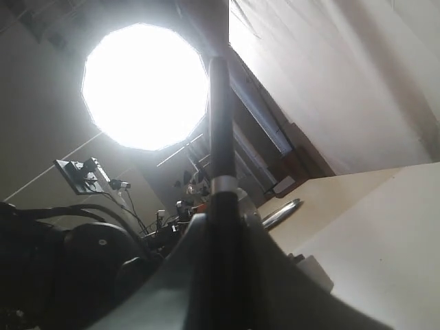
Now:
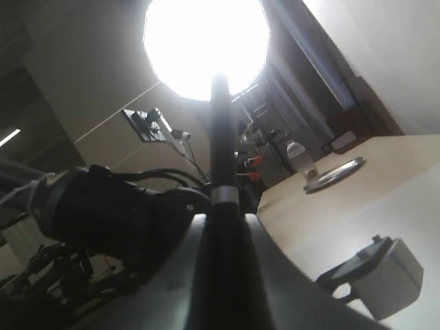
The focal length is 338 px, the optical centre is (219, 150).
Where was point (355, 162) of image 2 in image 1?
[293, 204]
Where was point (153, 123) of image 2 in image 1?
[89, 174]
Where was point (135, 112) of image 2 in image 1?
[69, 162]
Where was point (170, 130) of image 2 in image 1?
[108, 180]
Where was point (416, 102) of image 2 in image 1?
[342, 144]
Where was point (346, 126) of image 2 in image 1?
[286, 171]
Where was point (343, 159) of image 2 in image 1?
[283, 202]
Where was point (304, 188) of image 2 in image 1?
hidden
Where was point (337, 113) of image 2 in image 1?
[277, 158]
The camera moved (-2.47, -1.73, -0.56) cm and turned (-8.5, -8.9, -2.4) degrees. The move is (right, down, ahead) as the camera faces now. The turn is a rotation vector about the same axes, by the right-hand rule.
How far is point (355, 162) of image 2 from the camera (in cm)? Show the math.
Match in image 1: (293, 204)
Lens distortion: small
With the camera's turn undone = (293, 204) rotated by (8.5, 8.9, 2.4) degrees = (348, 159)
Disparity in x = 348 - 355 = -7 px, too small to triangulate
Estimated depth ~ 134.5 cm
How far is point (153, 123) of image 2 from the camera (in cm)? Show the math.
Match in image 1: (89, 174)
Lens distortion: small
With the camera's turn undone = (89, 174) rotated by (8.5, 8.9, 2.4) degrees = (146, 120)
Disparity in x = 146 - 153 = -7 px, too small to triangulate
Estimated depth ~ 157.6 cm
